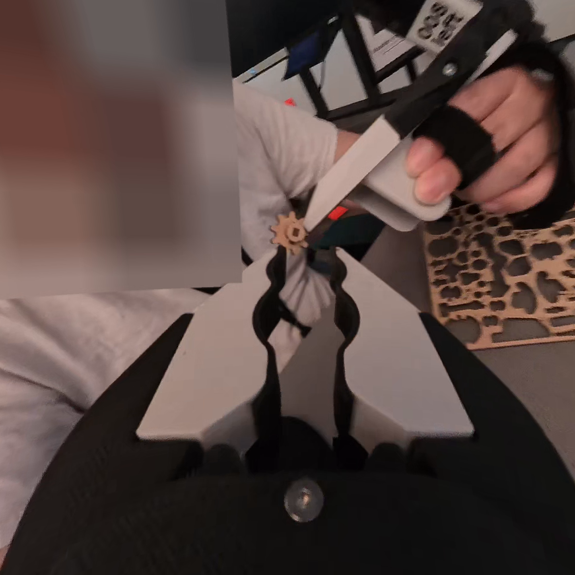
From where the picture was taken, the punched-out wooden part sheet seen at x=547, y=267 is about 245 millimeters away.
The distance between the camera and the gear seen at x=289, y=234 comes out to 164 millimeters.
The camera depth at the spot at pixel x=380, y=97 is 1603 millimeters.
Of the spot at pixel x=463, y=179 and the spot at pixel x=265, y=278, nearest the camera position is the spot at pixel x=265, y=278.
Along the camera's viewing axis, the spot at pixel x=333, y=60 is 2672 millimeters out.
